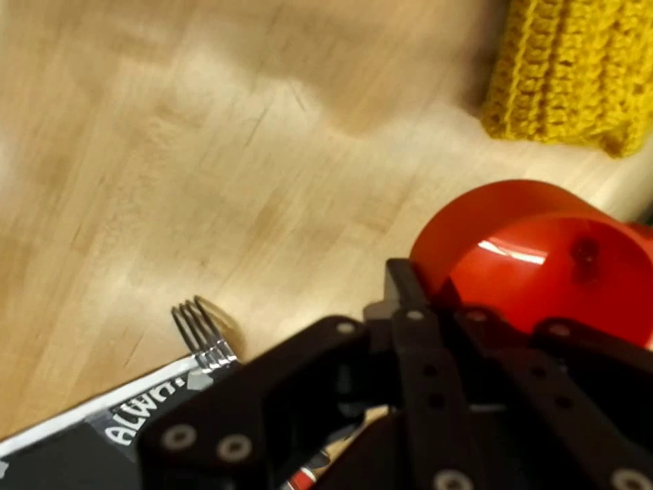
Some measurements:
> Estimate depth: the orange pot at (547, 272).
~7.5 inches
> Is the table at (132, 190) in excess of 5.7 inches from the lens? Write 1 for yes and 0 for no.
1
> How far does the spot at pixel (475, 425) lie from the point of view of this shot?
~3.6 inches
